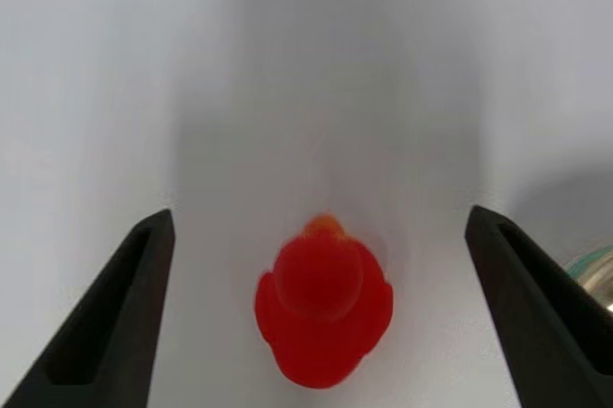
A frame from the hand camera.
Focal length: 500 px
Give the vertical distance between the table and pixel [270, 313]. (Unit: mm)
It's 18 millimeters up.

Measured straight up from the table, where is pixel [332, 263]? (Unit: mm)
Its height is 32 millimeters.

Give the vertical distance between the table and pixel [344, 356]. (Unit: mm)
It's 16 millimeters up.

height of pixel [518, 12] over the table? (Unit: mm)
It's 0 millimeters up.

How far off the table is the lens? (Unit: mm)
The camera is at 183 millimeters.

